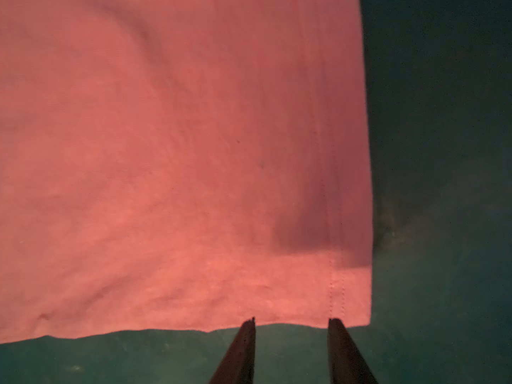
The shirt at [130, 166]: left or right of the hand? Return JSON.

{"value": "left"}

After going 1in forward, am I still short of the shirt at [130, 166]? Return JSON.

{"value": true}

